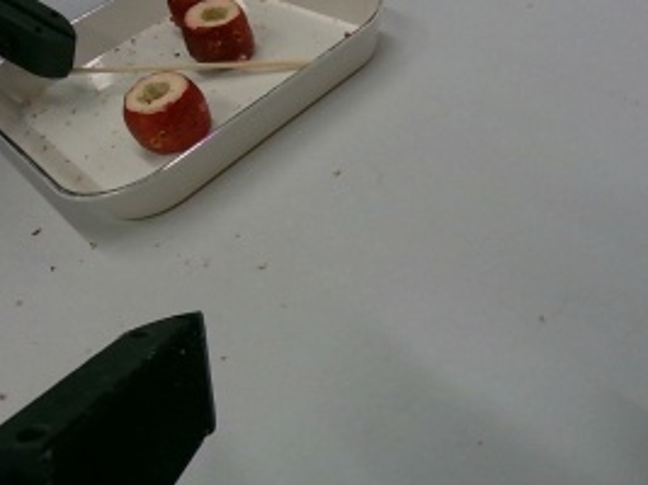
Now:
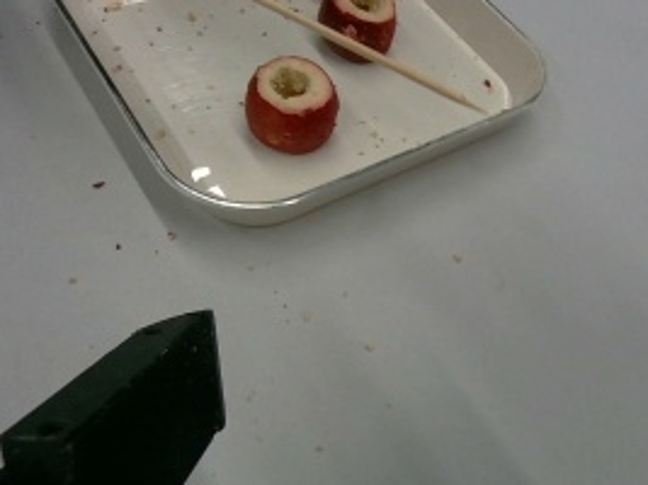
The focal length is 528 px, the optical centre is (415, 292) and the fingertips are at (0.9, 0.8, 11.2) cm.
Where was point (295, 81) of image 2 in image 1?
[157, 90]
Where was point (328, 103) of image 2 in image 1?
[186, 93]
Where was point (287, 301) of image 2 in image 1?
[189, 258]
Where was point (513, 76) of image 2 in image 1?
[361, 15]
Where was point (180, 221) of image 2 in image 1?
[100, 233]
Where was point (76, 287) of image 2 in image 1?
[23, 307]
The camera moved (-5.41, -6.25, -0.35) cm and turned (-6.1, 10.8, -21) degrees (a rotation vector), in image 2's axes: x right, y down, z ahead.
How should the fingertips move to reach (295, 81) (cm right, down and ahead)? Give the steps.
In image 1: (157, 90)
Lens distortion: small
Corrected for the turn = (157, 90) rotated by (6.1, -10.8, 21) degrees = (123, -118)
Parallax in y = -118 − 81 = -199 px
Pixels from centre = -118 − 292 = -410 px
Depth = (focal length × move down − pixels from centre × move ahead) / parallax = (528 × (-6.25) − (-410) × (-0.35)) / (-199) = (-3300 − 143.5) / (-199) = -3443.5 / (-199) = 17.3 cm
Right of the camera = (x − centre x) × depth / focal length = (295 − 415) × 17.3 / 528 = -3.9 cm
Down from the camera = (y − centre y) × depth / focal length = (81 − 292) × 17.3 / 528 = -6.9 cm
Offset = (right, down, depth) − fingertips = (-3.9, -6.9, 17.3) − (0.9, 0.8, 11.2) = (-4.8, -7.7, 6.1) cm
Between the fingers? no
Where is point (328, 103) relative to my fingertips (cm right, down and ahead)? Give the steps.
In image 1: (186, 93)
Lens distortion: small
Corrected for the turn = (186, 93) rotated by (6.1, -10.8, 21) degrees = (156, -98)
Parallax in y = -98 − 103 = -201 px
Pixels from centre = -98 − 292 = -390 px
Depth = (focal length × move down − pixels from centre × move ahead) / parallax = (528 × (-6.25) − (-390) × (-0.35)) / (-201) = (-3300 − 136.5) / (-201) = -3436.5 / (-201) = 17.1 cm
Right of the camera = (x − centre x) × depth / focal length = (328 − 415) × 17.1 / 528 = -2.8 cm
Down from the camera = (y − centre y) × depth / focal length = (103 − 292) × 17.1 / 528 = -6.1 cm
Offset = (right, down, depth) − fingertips = (-2.8, -6.1, 17.1) − (0.9, 0.8, 11.2) = (-3.7, -6.9, 5.9) cm
Between the fingers? no
